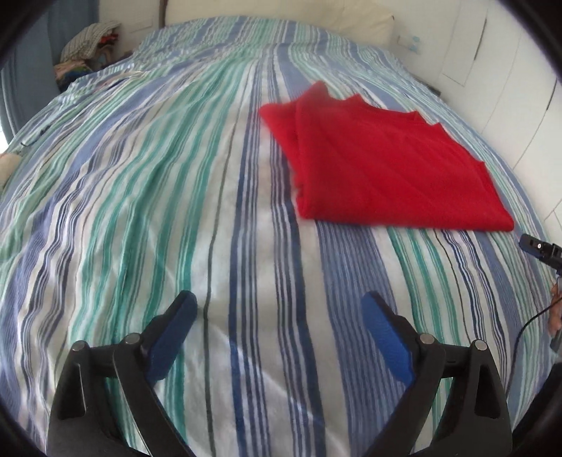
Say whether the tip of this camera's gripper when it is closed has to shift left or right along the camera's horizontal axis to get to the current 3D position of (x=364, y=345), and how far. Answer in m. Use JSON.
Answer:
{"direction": "right", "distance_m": 0.053}

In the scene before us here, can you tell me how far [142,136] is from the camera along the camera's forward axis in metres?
0.204

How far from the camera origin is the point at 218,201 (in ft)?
0.523

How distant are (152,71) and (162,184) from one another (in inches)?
21.84

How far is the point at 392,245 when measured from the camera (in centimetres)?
15.7

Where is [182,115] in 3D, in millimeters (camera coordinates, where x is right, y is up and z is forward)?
(-125, 155, 235)

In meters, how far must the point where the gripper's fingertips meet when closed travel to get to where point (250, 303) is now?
0.019

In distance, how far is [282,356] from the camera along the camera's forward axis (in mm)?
104

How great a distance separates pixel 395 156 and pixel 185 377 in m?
0.276

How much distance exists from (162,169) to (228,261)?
115mm

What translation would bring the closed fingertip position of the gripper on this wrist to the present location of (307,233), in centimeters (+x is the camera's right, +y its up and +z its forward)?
(2.1, 3.5, 2.2)

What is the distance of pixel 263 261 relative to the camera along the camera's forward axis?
0.447 feet

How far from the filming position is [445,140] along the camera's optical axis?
0.935ft

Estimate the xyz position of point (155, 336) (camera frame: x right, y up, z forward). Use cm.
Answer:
(-4.7, -3.9, 6.7)

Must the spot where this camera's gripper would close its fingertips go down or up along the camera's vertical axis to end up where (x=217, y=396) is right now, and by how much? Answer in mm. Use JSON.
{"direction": "down", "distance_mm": 49}

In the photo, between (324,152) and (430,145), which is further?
(430,145)

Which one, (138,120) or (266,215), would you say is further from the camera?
(138,120)

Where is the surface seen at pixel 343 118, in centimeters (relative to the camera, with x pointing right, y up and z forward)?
(8.8, 15.4, 25.3)

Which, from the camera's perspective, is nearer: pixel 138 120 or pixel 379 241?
pixel 379 241

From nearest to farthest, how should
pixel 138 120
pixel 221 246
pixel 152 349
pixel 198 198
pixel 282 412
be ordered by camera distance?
pixel 152 349 < pixel 282 412 < pixel 221 246 < pixel 198 198 < pixel 138 120

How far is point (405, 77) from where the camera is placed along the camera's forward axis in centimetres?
73.0

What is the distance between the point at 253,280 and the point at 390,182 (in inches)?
6.20

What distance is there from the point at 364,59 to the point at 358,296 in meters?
1.260

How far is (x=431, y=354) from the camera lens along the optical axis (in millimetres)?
55

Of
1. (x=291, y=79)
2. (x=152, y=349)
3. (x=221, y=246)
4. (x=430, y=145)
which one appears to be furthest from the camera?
(x=291, y=79)

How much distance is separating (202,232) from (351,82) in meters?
0.504

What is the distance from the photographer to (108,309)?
101 mm
